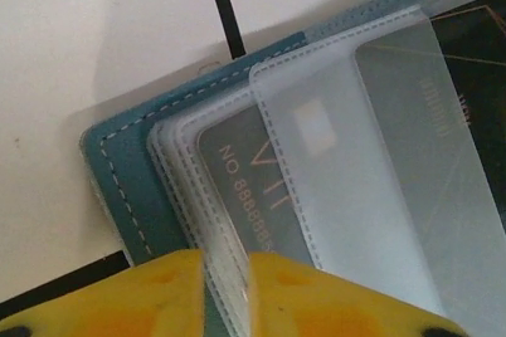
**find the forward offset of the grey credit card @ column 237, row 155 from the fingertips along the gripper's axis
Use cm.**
Around 1.4 cm forward.

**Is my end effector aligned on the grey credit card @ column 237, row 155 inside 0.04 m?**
yes

